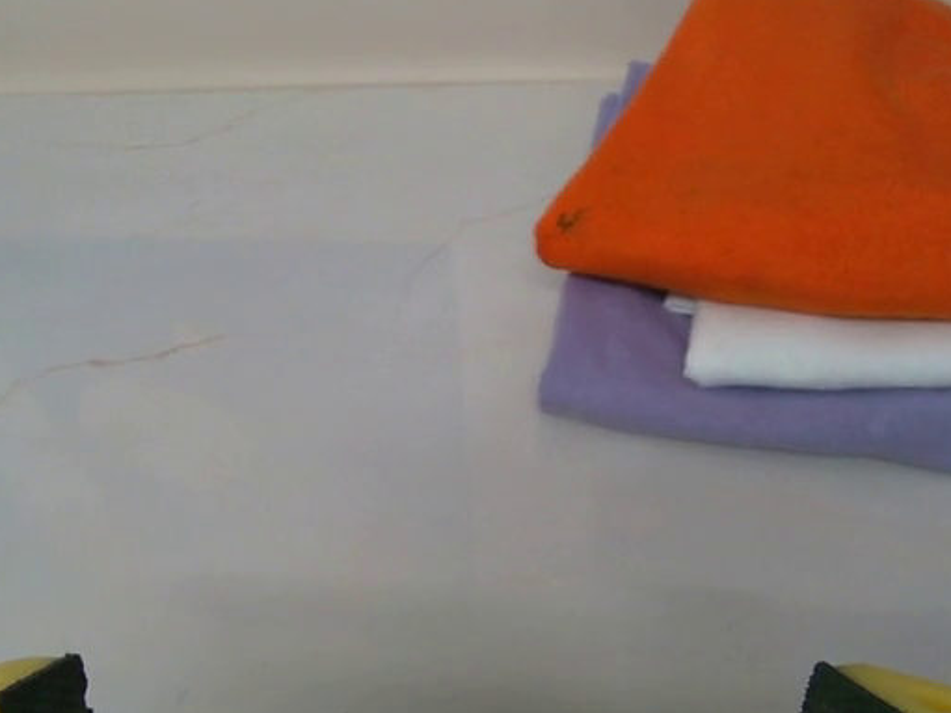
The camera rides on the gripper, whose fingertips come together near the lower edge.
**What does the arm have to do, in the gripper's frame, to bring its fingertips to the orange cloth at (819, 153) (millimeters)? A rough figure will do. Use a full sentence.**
The move that takes the tool tip to the orange cloth, in its own frame, is 104 mm right, 52 mm up and 147 mm forward.

